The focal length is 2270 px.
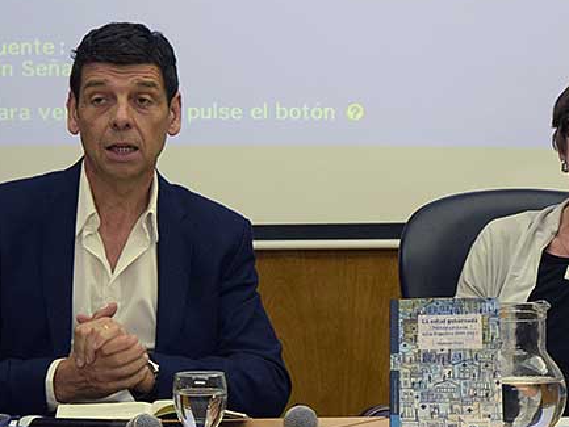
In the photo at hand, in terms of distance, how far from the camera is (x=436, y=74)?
6305 mm

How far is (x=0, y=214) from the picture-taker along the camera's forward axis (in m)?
4.55

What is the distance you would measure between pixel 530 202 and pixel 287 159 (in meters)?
1.19

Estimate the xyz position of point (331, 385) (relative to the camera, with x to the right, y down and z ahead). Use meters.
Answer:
(0.13, 0.49, 6.43)

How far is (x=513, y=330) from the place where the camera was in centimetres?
349

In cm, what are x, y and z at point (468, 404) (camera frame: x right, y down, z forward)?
(26, 27, 324)

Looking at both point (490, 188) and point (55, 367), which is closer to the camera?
point (55, 367)

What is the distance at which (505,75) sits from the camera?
6307mm

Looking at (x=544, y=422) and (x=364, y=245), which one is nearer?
(x=544, y=422)

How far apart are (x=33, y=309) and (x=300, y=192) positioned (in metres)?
1.96

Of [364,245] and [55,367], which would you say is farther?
[364,245]

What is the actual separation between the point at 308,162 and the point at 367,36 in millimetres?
386

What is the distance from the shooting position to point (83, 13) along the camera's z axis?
6.22 metres

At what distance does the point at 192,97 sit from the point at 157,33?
149 cm

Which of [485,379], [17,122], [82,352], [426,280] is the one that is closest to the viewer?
[485,379]

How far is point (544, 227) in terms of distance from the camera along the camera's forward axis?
5.07 meters

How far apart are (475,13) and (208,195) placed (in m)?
0.90

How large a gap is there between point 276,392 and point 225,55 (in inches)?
79.8

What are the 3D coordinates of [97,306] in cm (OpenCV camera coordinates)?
(-37, 19, 453)

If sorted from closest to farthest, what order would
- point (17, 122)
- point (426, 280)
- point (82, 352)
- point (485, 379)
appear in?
point (485, 379), point (82, 352), point (426, 280), point (17, 122)

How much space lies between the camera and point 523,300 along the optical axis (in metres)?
4.95

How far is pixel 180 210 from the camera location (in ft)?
15.3

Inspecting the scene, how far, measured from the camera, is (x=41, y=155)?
20.4 feet
